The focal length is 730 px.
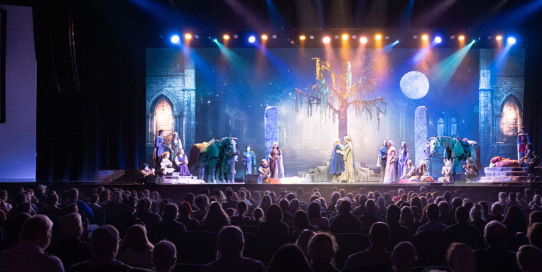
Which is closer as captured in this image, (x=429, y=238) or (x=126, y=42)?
(x=429, y=238)

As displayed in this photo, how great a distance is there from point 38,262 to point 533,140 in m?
19.0

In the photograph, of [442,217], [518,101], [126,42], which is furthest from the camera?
[518,101]

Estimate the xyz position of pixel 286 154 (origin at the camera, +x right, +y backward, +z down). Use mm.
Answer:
(596, -27070, 663)

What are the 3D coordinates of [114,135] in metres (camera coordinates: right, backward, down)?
(-4.11, -19.94, -0.02)

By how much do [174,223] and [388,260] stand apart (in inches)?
121

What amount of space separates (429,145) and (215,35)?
315 inches

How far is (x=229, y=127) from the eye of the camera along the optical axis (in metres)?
26.9

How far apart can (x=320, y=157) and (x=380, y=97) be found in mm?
3105

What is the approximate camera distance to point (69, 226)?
5958 millimetres

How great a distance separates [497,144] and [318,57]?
712 cm

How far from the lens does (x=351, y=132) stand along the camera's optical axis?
26763 millimetres

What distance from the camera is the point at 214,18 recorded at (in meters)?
21.8

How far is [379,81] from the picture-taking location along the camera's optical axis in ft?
87.3

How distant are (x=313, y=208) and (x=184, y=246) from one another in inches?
104

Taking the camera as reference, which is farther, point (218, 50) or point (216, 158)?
point (218, 50)

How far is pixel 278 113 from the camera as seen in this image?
1068 inches

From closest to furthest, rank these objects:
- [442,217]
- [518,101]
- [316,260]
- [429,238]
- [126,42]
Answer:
[316,260], [429,238], [442,217], [126,42], [518,101]

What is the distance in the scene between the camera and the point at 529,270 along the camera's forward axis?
4.42 meters

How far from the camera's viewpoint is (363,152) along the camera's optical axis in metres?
26.8

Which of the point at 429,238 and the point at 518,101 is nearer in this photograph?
the point at 429,238

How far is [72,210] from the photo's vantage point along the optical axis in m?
8.26

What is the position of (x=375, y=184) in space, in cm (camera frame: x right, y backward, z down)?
(275, -1912, 128)
